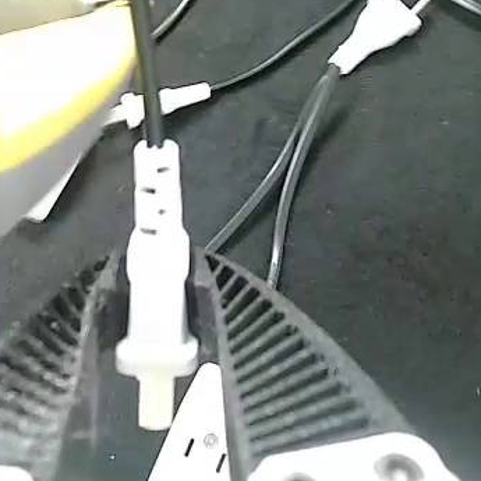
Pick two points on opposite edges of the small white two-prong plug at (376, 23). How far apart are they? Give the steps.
True size ≈ 2.0 cm
Opposite edges: (363, 9), (395, 42)
Size in the image = sqrt((395 - 363)^2 + (42 - 9)^2) = 46 px
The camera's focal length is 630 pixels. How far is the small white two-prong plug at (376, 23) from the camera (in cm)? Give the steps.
Distance = focal length * true size / size in the image = 630 * 2.0 / 46 = 27.4 cm
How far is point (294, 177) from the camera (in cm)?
26.7
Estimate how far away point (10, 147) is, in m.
0.098
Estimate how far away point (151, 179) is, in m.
0.109
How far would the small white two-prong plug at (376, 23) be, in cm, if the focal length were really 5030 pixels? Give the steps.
Distance = focal length * true size / size in the image = 5030 * 2.0 / 46 = 218.7 cm
